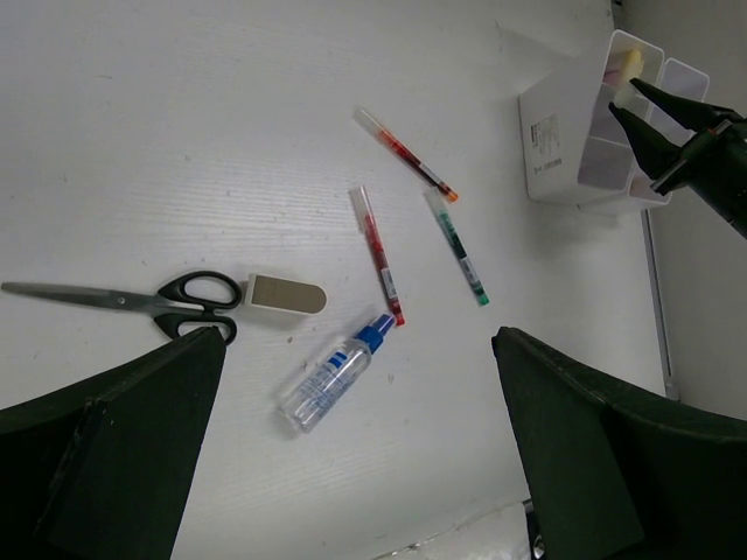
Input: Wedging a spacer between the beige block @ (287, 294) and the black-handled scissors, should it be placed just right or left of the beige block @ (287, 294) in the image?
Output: left
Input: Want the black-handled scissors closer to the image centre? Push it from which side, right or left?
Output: left
